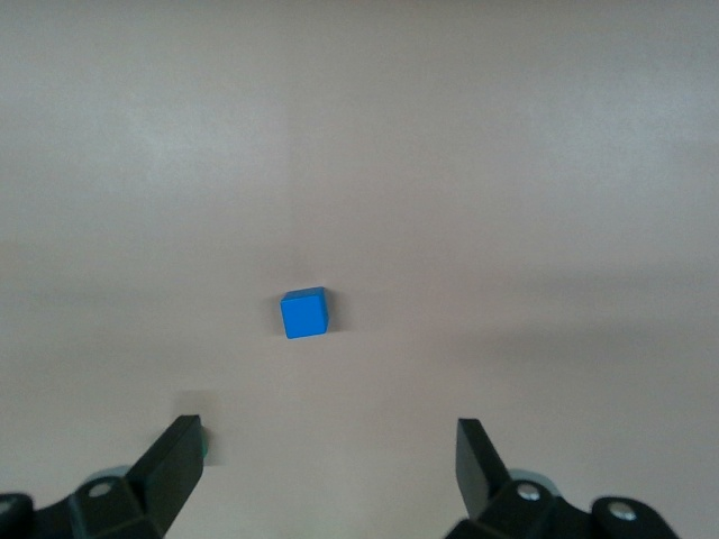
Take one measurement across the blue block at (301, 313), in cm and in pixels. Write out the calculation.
Actual size ≈ 5.3 cm
Edges: (283, 316), (326, 309)
Size in pixels = √((326 − 283)² + (316 − 309)²) = 44 px
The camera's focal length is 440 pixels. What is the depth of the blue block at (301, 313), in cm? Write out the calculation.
Distance from the camera = focal length × actual size / size in pixels = 440 × 5.3 / 44 = 53.0 cm
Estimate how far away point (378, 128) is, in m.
0.528
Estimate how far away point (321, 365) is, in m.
0.591
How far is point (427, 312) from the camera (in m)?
0.570
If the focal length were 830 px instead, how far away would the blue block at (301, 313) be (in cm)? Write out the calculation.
Distance from the camera = focal length × actual size / size in pixels = 830 × 5.3 / 44 = 100.0 cm
